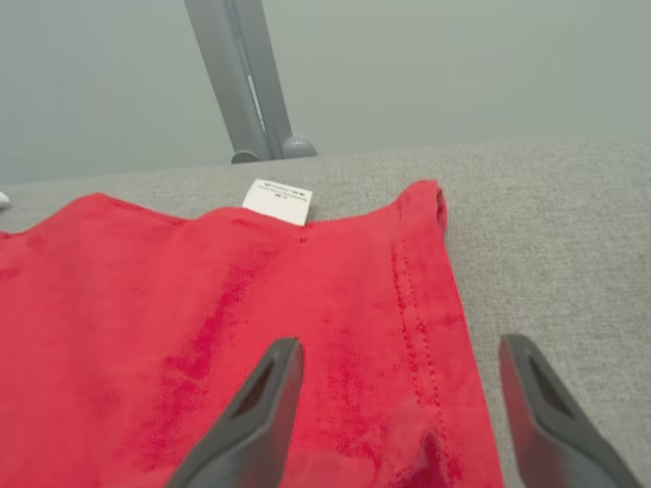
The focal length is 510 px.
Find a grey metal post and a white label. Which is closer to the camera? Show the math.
Grey metal post: pixel (235, 46), depth ~ 52.5 cm
White label: pixel (279, 199), depth ~ 21.6 cm
Compare the depths: 21.6 < 52.5
Closer to the camera: white label
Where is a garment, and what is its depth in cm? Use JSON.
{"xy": [86, 333], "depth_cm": 16.4}
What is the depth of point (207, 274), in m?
0.177
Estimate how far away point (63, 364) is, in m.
0.160
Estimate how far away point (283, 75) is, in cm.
54.8
